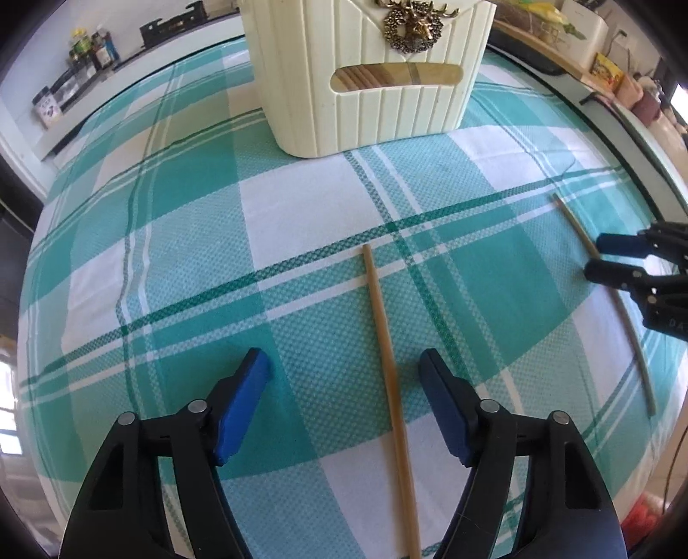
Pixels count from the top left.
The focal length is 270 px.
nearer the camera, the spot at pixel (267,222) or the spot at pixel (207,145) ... The spot at pixel (267,222).
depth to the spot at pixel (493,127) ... 194 millimetres.
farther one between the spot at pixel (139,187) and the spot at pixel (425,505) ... The spot at pixel (139,187).
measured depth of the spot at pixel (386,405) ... 111 millimetres.
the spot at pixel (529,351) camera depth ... 117 millimetres.
